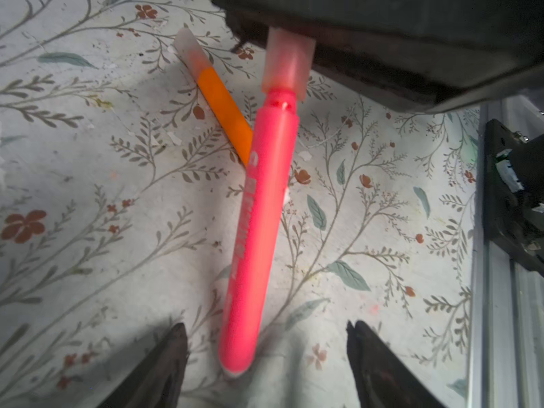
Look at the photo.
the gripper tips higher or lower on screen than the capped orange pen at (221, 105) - lower
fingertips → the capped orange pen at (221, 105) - 12.5 centimeters
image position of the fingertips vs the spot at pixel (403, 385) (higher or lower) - higher
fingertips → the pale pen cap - 9.5 centimeters
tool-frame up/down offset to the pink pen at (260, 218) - up by 4.9 centimeters
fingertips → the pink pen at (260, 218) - 4.9 centimeters
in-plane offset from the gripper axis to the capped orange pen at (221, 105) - left by 2.8 centimeters, then up by 7.4 centimeters
